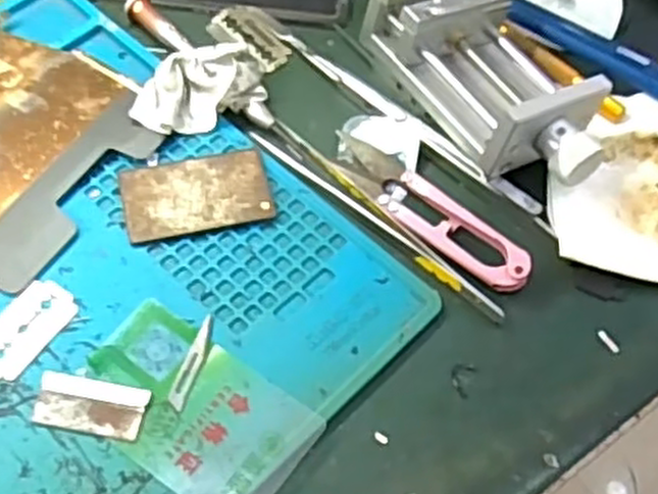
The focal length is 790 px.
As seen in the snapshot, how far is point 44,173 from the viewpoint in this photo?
1.087 feet

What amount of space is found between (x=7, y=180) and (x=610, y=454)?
0.963 metres

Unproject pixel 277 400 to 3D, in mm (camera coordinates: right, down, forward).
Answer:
(-19, 57, 287)

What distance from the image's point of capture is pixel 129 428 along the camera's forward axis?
276 millimetres

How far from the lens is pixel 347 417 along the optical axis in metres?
0.289

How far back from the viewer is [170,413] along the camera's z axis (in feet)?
0.923

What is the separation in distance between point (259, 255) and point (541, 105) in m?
0.133

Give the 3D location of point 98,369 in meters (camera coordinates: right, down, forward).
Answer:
(-0.086, 0.046, 0.288)

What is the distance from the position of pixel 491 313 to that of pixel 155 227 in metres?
0.139

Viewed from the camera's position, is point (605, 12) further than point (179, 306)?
Yes

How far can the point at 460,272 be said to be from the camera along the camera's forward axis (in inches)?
12.70

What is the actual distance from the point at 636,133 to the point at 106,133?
232 millimetres

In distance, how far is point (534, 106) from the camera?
13.50 inches

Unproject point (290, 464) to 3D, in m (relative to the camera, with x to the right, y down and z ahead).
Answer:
(-0.014, 0.078, 0.275)

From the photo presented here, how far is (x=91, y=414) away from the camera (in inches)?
10.93

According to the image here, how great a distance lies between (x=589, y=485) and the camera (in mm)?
1058

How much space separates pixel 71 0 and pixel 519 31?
21.1cm

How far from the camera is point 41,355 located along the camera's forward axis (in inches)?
11.46

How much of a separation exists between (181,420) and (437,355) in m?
0.101
